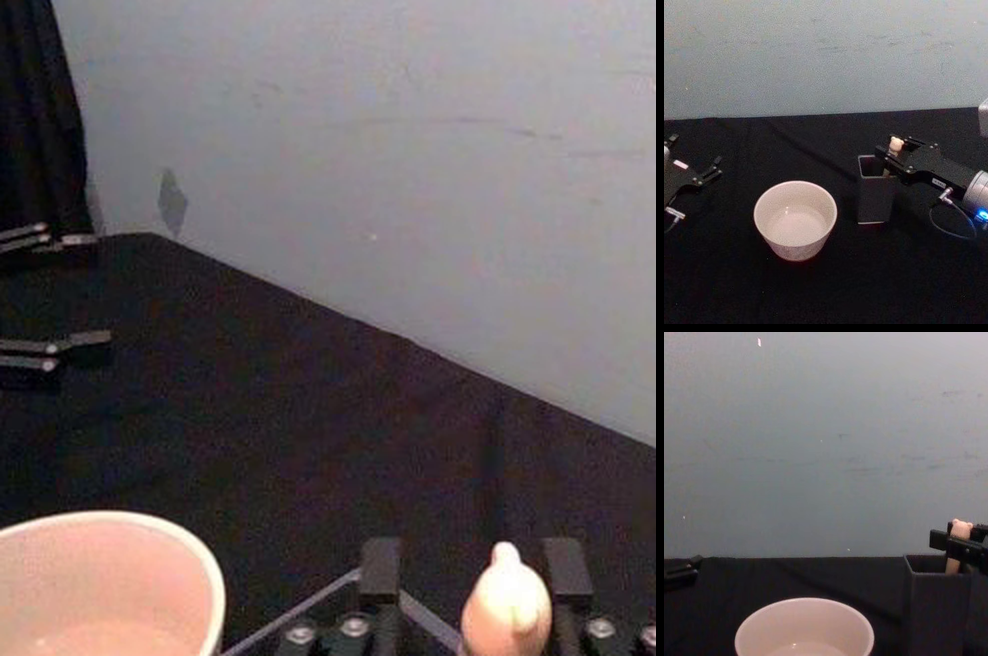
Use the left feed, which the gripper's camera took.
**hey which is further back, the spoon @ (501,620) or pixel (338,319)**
pixel (338,319)

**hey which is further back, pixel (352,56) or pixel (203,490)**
pixel (352,56)

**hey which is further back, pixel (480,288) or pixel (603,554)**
pixel (480,288)

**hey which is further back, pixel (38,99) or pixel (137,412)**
pixel (38,99)

